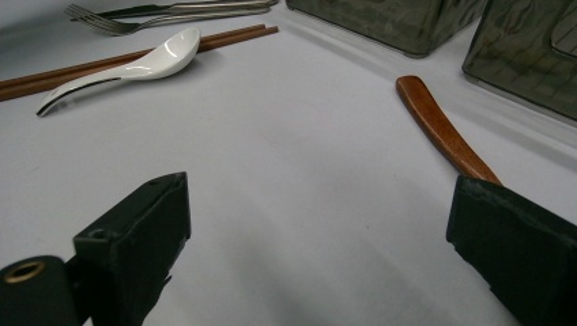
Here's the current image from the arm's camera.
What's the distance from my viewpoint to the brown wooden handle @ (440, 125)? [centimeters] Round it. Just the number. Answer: 16
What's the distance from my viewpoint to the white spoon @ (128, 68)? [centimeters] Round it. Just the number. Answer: 22
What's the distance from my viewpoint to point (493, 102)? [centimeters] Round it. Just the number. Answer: 17
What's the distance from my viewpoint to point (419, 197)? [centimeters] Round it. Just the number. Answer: 14
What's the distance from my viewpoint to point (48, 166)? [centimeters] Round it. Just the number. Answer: 18
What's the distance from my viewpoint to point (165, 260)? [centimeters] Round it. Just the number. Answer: 7
